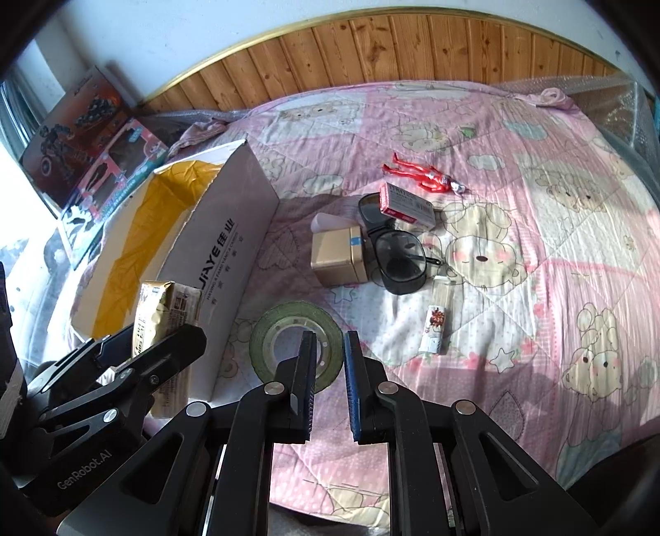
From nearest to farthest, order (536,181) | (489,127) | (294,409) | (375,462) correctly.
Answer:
(294,409) → (375,462) → (536,181) → (489,127)

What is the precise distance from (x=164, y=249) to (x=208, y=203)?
24.5 cm

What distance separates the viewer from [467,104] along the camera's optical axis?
16.29 inches

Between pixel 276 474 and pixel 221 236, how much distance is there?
262 millimetres

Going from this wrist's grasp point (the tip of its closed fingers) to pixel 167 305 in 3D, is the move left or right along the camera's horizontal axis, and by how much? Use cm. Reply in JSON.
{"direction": "left", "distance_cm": 8.1}

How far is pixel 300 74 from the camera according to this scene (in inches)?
20.73

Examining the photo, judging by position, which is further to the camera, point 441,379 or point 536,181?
point 536,181

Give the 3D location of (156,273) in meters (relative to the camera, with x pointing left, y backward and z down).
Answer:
(0.312, -0.390, 0.001)

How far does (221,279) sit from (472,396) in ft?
0.947

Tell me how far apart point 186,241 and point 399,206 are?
224 mm

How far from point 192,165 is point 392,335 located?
1.217 feet

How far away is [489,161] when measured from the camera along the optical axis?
1.038 feet

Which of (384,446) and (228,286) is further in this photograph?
(228,286)

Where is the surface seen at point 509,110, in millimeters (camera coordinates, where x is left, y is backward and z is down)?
(-416, -375, -370)

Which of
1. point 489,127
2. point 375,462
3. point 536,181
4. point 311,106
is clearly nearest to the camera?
point 375,462

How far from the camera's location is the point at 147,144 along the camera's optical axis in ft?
1.858

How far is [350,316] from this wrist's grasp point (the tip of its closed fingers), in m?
0.135

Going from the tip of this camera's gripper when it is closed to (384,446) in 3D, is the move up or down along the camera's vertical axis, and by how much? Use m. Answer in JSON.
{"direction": "down", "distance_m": 0.120}

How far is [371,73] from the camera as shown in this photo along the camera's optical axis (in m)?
0.494

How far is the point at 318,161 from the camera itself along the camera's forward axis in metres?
0.410

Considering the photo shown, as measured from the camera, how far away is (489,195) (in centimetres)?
28.7

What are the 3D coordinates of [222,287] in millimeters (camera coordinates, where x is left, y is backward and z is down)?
(119, -273, 16)

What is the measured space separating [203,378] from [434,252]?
29.6cm

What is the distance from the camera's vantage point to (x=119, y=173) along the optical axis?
555 millimetres

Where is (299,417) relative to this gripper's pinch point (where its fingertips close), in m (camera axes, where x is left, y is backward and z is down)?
(0.010, 0.060, 0.008)

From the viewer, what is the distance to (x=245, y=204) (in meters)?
0.297
